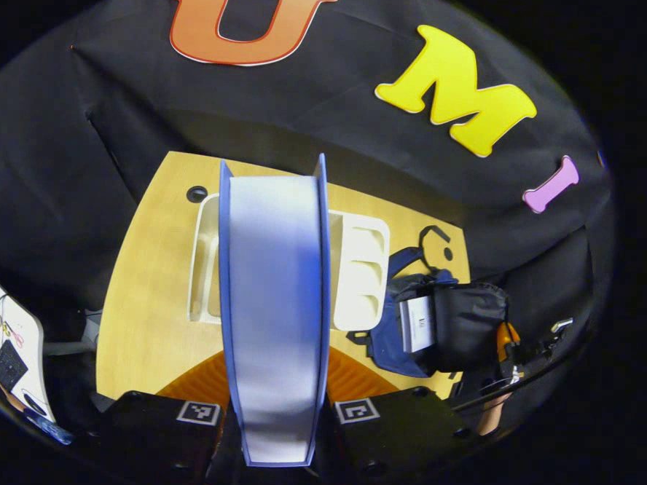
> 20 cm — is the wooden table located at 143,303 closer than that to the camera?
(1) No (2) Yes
1
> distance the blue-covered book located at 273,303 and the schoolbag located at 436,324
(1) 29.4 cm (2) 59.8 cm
2
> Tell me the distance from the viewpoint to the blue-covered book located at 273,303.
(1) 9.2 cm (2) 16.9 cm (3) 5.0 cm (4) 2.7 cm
1
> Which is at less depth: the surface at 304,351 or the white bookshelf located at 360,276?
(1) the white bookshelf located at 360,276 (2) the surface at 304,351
2
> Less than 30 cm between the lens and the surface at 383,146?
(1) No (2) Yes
1
